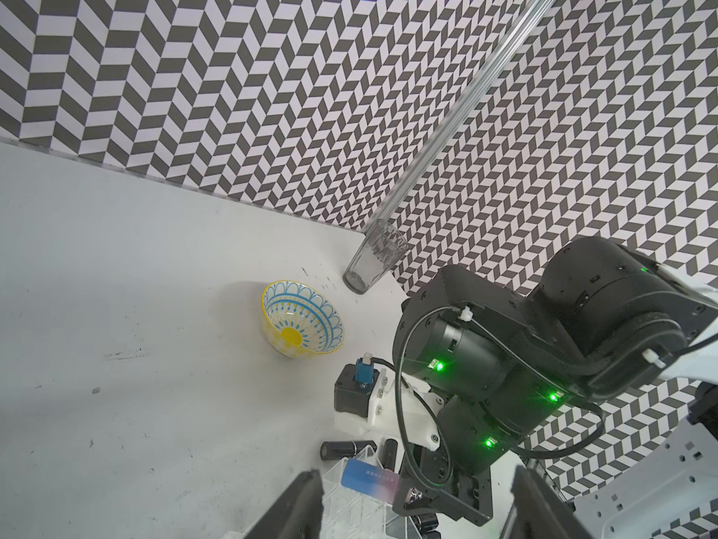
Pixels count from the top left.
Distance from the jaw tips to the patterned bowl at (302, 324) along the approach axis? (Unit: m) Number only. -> 0.345
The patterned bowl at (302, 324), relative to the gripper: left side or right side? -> left
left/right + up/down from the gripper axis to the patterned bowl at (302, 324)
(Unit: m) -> 0.157 to the left, then 0.158 down
